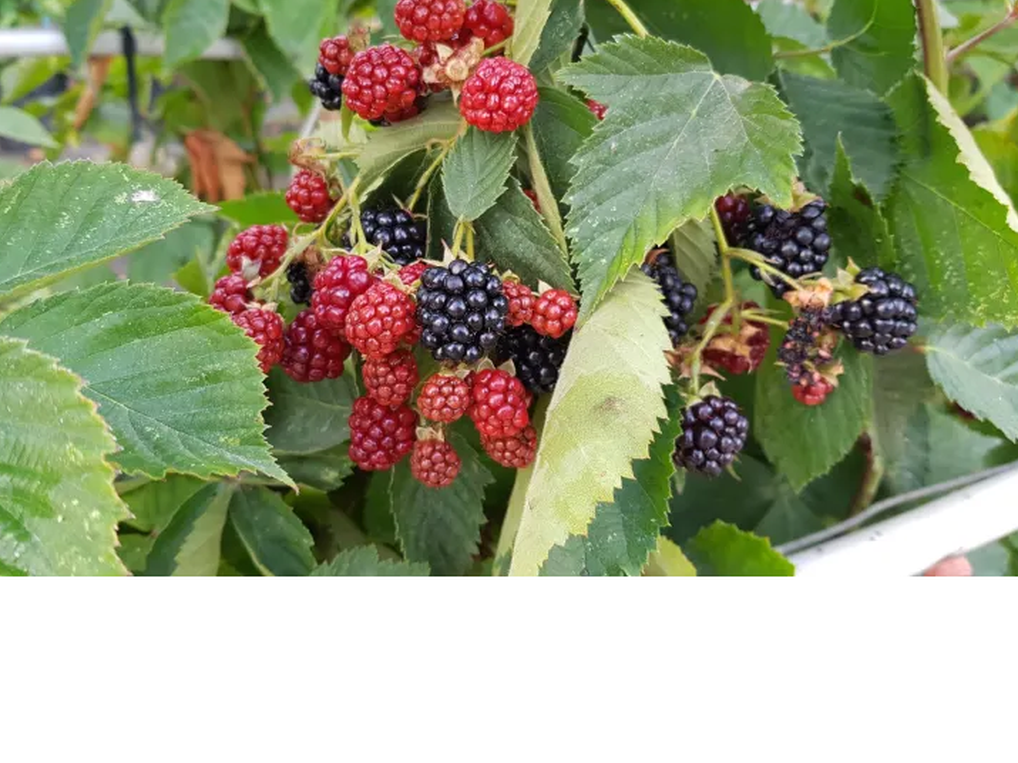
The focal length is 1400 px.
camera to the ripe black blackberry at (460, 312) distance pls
about 327 millimetres
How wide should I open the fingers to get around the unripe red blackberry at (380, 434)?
about 19 millimetres
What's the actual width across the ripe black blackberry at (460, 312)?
about 21 millimetres
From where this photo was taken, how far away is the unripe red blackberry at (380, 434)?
about 364 millimetres
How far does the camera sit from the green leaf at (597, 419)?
about 327 millimetres
